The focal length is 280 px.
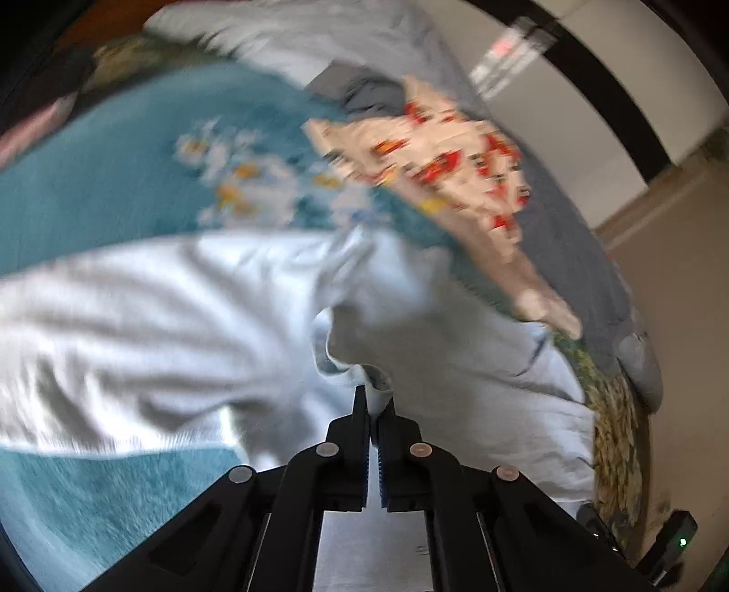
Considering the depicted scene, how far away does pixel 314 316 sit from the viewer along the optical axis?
0.504ft

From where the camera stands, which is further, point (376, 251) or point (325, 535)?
point (376, 251)

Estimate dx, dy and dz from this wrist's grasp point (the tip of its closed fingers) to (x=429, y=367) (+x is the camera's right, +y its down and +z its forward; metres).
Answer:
(0.041, -0.003, 0.054)

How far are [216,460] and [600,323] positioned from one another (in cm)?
55.8

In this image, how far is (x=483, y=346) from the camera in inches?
8.90

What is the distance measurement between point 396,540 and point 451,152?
1.229 ft

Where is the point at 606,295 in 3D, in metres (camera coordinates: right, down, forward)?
(0.432, -0.044, 0.373)

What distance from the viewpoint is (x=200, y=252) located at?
138 millimetres

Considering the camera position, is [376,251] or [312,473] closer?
[312,473]

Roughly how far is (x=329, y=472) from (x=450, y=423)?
11.8 cm

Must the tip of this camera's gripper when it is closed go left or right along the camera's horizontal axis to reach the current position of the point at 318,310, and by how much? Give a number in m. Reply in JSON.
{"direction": "left", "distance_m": 0.029}

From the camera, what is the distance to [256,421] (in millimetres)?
115

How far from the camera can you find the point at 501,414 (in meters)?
0.191

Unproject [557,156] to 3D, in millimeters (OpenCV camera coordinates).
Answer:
(1034, -902, 1091)

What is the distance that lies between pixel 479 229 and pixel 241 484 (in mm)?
293

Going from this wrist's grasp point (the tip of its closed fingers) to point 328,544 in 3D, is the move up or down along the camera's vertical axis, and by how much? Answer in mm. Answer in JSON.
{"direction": "down", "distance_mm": 73}

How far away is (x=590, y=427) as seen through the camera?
0.229 m

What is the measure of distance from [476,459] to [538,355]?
0.492 feet

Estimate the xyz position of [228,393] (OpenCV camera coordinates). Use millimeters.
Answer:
(-66, 34, 115)

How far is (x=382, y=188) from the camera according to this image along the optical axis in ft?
0.861

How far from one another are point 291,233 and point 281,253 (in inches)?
0.68

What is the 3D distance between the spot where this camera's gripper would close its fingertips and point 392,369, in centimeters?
4.0

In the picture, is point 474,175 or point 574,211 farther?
point 574,211

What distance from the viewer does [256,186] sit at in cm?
19.1

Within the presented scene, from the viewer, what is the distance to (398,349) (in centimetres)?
17.9

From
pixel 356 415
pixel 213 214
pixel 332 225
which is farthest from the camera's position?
pixel 332 225

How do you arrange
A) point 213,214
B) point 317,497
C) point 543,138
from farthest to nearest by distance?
point 543,138
point 213,214
point 317,497
